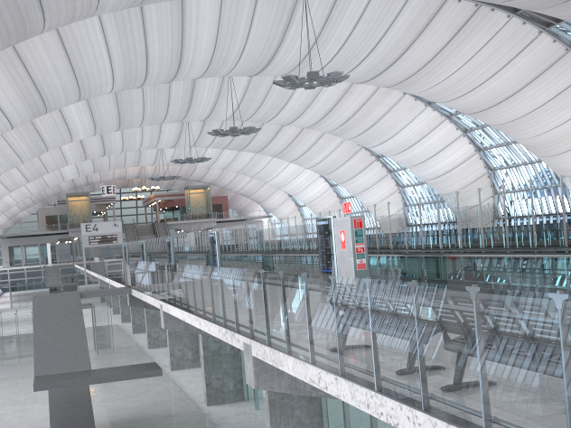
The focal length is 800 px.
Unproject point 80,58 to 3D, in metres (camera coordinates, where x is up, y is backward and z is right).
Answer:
(8.19, -42.36, -10.77)

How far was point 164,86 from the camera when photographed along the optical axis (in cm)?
6069

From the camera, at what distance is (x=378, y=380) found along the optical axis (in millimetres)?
7332

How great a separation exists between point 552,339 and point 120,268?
99.3ft

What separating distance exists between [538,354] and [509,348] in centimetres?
32

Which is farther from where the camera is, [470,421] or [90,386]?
[90,386]

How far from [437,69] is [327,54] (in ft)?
23.9

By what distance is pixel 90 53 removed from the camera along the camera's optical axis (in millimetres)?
42346

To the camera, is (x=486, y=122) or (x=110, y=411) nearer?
(x=110, y=411)

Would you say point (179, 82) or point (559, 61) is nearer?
point (559, 61)

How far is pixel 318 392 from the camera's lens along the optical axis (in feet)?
40.5

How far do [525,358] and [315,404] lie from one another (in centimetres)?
1836

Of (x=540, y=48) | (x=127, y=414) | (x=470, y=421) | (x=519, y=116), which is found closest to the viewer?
(x=470, y=421)

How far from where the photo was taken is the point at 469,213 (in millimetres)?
17911

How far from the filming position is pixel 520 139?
56.8 metres

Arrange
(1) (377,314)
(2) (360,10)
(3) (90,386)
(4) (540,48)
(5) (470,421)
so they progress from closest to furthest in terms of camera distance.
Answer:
1. (5) (470,421)
2. (1) (377,314)
3. (3) (90,386)
4. (2) (360,10)
5. (4) (540,48)

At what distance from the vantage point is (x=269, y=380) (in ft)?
39.8

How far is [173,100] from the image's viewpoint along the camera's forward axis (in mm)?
62845

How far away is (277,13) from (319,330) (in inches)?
1460

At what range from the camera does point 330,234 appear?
18824mm

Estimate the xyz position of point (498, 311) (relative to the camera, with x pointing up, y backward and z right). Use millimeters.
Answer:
(-647, -5274, 1403)

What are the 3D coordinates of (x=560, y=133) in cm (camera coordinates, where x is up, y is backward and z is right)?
(537, -5364, 1832)

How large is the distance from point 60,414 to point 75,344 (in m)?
3.02
